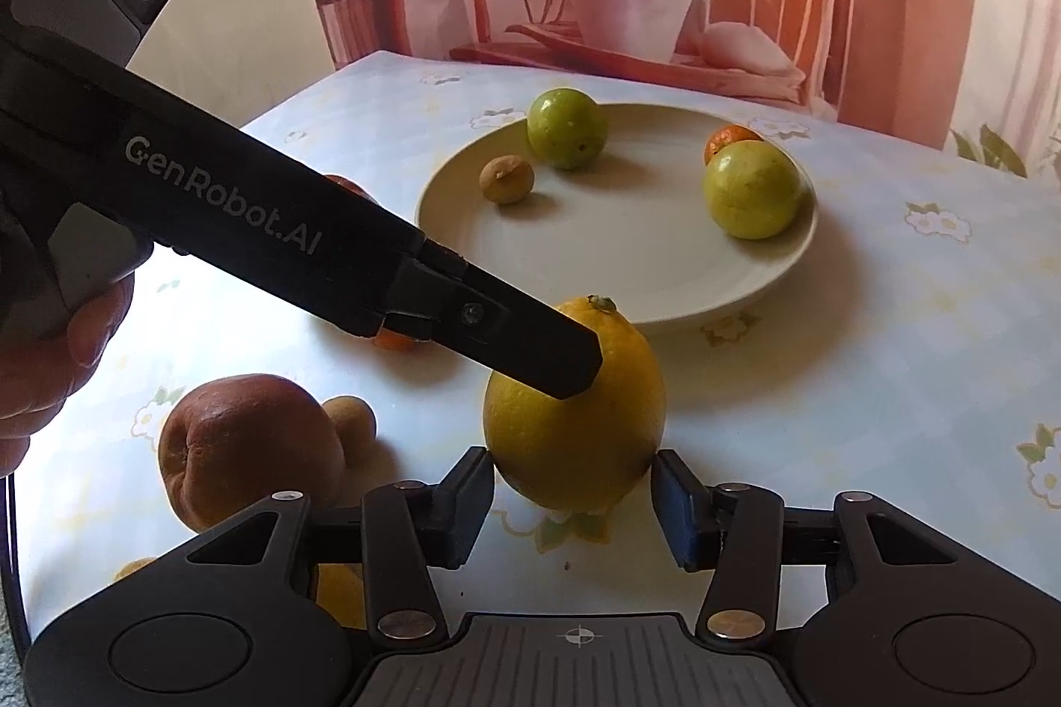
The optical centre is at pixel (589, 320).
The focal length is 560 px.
<question>Write the position of the large yellow citrus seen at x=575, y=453 relative to the camera as x, y, z, in mm, using the axes x right, y down, z forward.</question>
<answer>(1, 29, 132)</answer>
